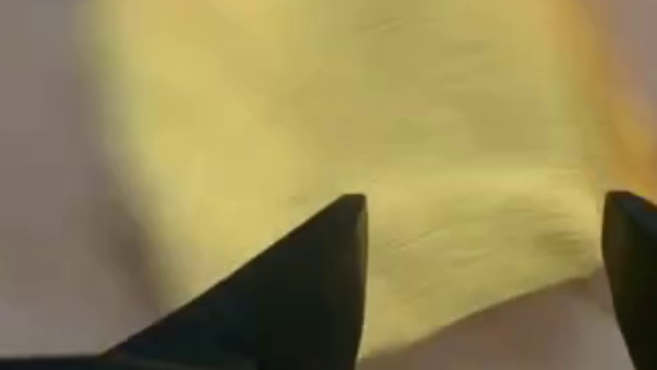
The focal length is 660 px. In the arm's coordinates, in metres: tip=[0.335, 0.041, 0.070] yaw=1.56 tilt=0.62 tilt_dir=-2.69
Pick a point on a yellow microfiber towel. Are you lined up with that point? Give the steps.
Yellow microfiber towel: pixel (344, 45)
Where the gripper would land if lowered vertically: (554, 227)
Error right in the picture ≈ -0.066 m
Error up in the picture ≈ 0.058 m
Picture right, in the arm's axes = (cos(yaw), sin(yaw)) = (cos(1.56), sin(1.56)) = (0.011, 1.000)
Picture up, in the arm's axes = (-sin(yaw), cos(yaw)) = (-1.000, 0.011)
Move = error right · picture right + error up · picture up = -0.066 · (0.011, 1.000) + 0.058 · (-1.000, 0.011) = (-0.059, -0.065) m
New position = tip + move = (0.335, 0.041) + (-0.059, -0.065) = (0.276, -0.024) m
Length of the move = √((-0.059)² + (-0.065)²) = 0.088 m
Lined up (within 0.02 m)? 0.088 ≥ 0.02, so no
